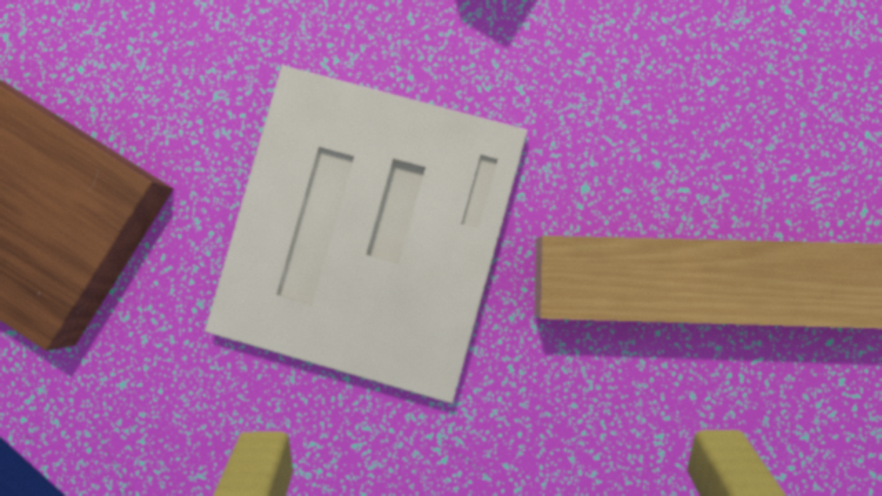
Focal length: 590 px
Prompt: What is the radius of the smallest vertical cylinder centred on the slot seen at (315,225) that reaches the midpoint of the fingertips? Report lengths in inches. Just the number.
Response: 3.4

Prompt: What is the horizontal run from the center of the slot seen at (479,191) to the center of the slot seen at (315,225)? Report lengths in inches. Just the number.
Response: 2.8

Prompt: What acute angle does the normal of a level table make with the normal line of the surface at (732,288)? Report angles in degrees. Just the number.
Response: 0

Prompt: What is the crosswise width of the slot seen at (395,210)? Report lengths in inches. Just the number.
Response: 0.6

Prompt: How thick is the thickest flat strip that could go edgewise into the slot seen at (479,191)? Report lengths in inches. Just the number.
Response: 0.3

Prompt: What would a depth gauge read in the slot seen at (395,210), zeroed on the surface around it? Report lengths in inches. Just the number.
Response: 0.2

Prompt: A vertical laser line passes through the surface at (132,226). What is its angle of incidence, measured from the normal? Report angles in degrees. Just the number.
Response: 89

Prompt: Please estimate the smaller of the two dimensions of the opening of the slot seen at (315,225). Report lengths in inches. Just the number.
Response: 0.6

